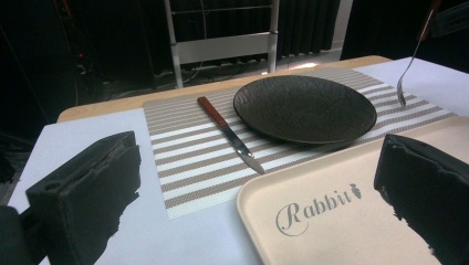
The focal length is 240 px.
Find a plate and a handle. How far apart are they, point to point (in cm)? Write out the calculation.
Plate: at (305, 109), depth ≈ 37.7 cm
Handle: at (204, 103), depth ≈ 40.1 cm
Offset in the image plane ≈ 16.3 cm
Depth offset = 40.1 - 37.7 = 2.4 cm
Total distance = √(offset in the image plane² + depth offset²) = √(16.3² + 2.4²) = 16.5 cm
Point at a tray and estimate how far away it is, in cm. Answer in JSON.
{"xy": [320, 220], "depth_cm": 22.1}
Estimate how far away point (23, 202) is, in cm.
24.8
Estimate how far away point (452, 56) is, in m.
0.997
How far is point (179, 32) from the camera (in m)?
1.846
